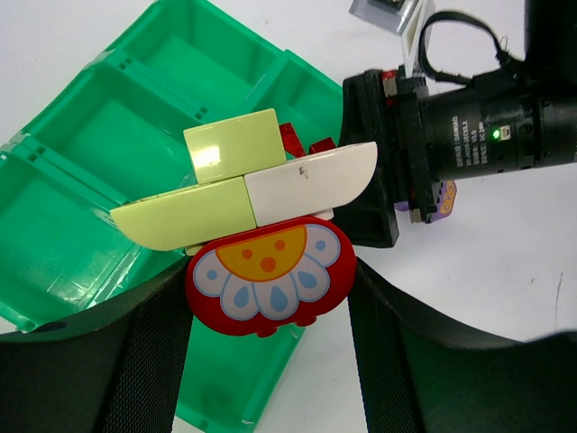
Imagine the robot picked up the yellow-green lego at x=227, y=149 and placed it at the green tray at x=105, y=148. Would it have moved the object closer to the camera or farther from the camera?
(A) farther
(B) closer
(A)
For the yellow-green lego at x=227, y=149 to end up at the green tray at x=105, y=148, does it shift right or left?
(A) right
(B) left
(B)
